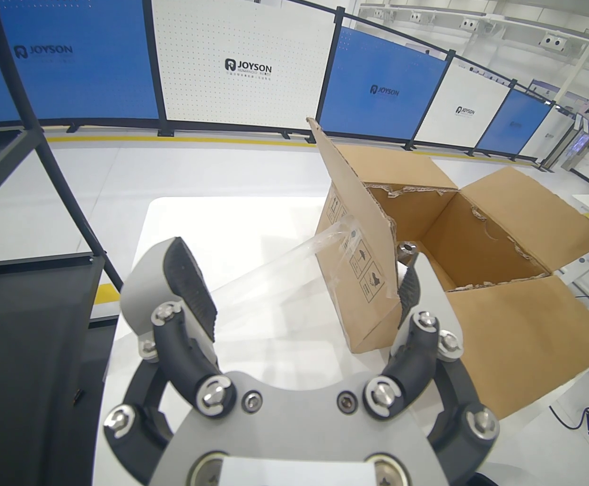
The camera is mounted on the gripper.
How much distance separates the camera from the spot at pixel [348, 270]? 34.0 cm
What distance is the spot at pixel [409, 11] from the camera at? 306.6 cm
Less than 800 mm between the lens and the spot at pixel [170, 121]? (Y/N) N
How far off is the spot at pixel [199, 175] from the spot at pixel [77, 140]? 113.8 cm
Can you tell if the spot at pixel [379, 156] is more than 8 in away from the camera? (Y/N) Y
